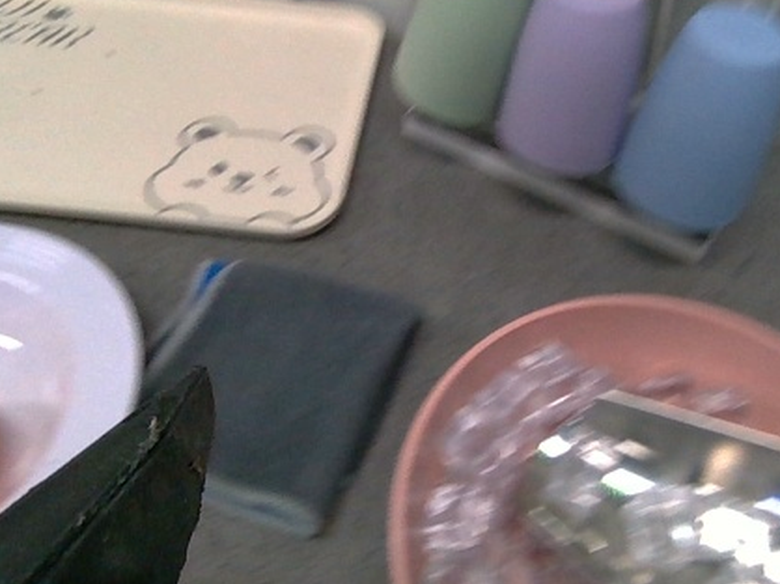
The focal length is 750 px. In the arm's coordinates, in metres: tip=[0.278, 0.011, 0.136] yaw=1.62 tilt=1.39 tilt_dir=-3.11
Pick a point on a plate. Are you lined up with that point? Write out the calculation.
Plate: at (10, 314)
Going straight down, the gripper lands: below the picture
Gap right in the picture ≈ -0.220 m
Gap up in the picture ≈ 0.201 m
Picture right, in the arm's axes = (cos(yaw), sin(yaw)) = (cos(1.62), sin(1.62)) = (-0.049, 0.999)
Picture up, in the arm's axes = (-sin(yaw), cos(yaw)) = (-0.999, -0.049)
Move = gap right × picture right + gap up × picture up = -0.220 × (-0.049, 0.999) + 0.201 × (-0.999, -0.049) = (-0.190, -0.230) m
Target = tip + move = (0.278, 0.011) + (-0.190, -0.230) = (0.088, -0.219) m
Length of the move = √((-0.190)² + (-0.230)²) = 0.298 m
Lined up (within 0.02 m)? 0.298 ≥ 0.02, so no
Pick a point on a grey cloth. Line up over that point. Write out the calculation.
Grey cloth: at (301, 351)
Going straight down, the gripper lands: below the picture
Gap right in the picture ≈ -0.064 m
Gap up in the picture ≈ 0.182 m
Picture right, in the arm's axes = (cos(yaw), sin(yaw)) = (cos(1.62), sin(1.62)) = (-0.049, 0.999)
Picture up, in the arm's axes = (-sin(yaw), cos(yaw)) = (-0.999, -0.049)
Move = gap right × picture right + gap up × picture up = -0.064 × (-0.049, 0.999) + 0.182 × (-0.999, -0.049) = (-0.179, -0.073) m
Target = tip + move = (0.278, 0.011) + (-0.179, -0.073) = (0.099, -0.062) m
Length of the move = √((-0.179)² + (-0.073)²) = 0.193 m
Lined up before moving (within 0.02 m)? 0.193 ≥ 0.02, so no
